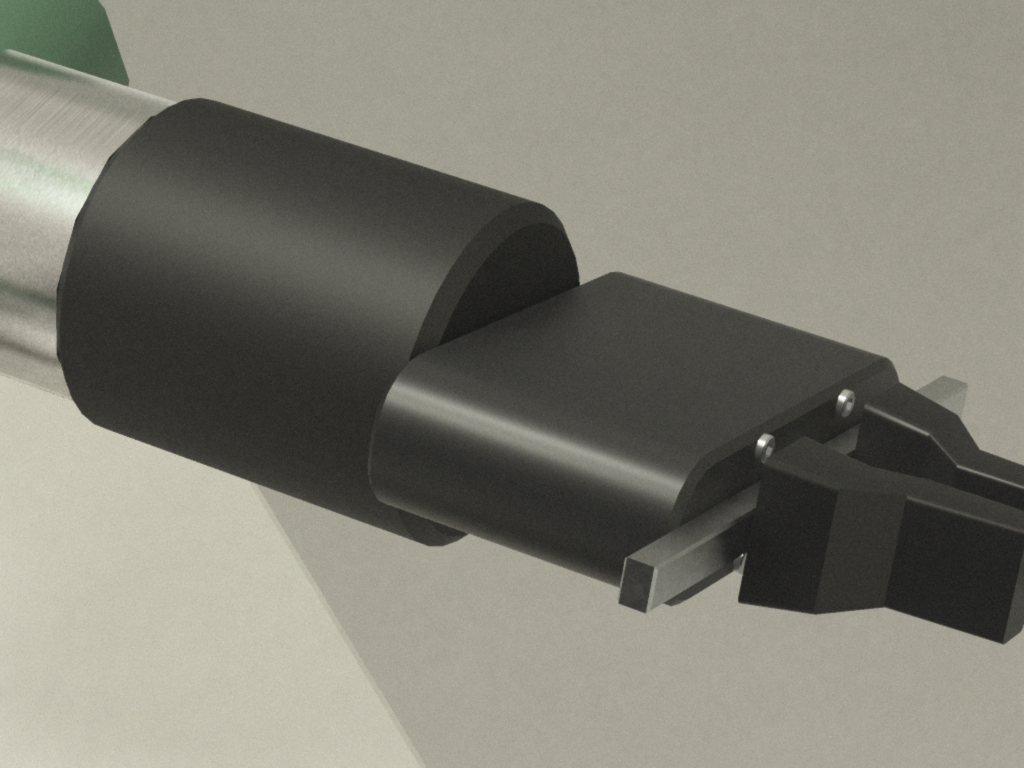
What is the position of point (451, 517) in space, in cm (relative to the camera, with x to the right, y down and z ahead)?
(-1.0, 2.3, 65.3)

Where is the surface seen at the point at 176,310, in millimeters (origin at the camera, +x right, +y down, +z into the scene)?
(-60, -13, 687)

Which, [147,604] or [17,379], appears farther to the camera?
[147,604]

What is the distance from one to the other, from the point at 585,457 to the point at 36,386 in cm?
13.9

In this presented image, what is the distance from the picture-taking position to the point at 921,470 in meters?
0.67

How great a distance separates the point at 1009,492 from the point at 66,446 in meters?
0.33

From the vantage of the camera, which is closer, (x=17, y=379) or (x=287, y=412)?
(x=287, y=412)

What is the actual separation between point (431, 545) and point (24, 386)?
0.885 feet

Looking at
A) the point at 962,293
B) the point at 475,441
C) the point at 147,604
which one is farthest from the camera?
the point at 962,293

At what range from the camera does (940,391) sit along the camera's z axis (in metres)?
0.72

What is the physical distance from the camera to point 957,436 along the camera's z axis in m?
0.67

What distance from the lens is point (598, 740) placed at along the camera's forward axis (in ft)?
5.77

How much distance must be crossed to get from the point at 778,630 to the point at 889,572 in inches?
45.83

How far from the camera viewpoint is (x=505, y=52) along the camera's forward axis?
2118mm

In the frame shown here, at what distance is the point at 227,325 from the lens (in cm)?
68.2

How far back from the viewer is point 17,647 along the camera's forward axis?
34.71 inches

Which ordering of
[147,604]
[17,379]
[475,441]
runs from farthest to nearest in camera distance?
[147,604] → [17,379] → [475,441]

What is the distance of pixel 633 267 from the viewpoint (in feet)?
6.53

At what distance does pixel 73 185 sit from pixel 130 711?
198mm

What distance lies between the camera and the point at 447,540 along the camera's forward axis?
699 millimetres

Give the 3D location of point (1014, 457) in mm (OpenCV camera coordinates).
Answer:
(247, 36, 1890)

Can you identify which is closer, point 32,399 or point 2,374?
point 2,374

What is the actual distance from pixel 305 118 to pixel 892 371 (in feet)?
4.58
